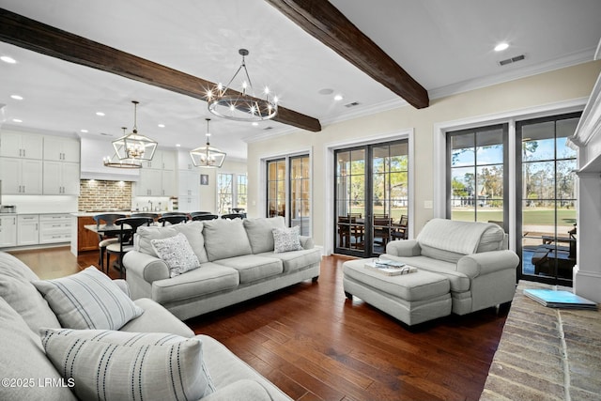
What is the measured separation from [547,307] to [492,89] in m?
3.17

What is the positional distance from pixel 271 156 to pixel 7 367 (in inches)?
251

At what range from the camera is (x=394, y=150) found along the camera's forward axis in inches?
193

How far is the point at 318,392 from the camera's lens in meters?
1.75

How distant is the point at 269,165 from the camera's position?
713 cm

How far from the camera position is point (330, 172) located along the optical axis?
5.68 m

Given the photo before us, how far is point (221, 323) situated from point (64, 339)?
1999 millimetres

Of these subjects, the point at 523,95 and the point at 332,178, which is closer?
the point at 523,95

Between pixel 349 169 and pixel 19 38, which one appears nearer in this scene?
pixel 19 38

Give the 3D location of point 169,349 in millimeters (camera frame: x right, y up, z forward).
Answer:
(-354, -404, 761)

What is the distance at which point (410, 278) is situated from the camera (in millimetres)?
2621

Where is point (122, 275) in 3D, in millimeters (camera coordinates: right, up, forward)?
(-2616, -1104, 4133)

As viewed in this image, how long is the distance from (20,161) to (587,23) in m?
9.85

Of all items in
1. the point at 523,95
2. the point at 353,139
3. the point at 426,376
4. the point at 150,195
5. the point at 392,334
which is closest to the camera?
the point at 426,376

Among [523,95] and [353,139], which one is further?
[353,139]

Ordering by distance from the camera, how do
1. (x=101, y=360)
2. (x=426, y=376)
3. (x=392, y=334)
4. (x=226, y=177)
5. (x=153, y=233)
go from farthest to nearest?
(x=226, y=177) > (x=153, y=233) > (x=392, y=334) > (x=426, y=376) > (x=101, y=360)

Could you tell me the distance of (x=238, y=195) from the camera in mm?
10742

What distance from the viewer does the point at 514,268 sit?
294cm

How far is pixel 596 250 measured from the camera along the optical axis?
1857 mm

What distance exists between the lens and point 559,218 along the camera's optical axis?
3.46 m

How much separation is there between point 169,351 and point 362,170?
4935 mm

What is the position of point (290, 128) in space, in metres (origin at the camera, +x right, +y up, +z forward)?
(-0.22, 1.60, 6.21)

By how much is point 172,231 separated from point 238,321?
123cm
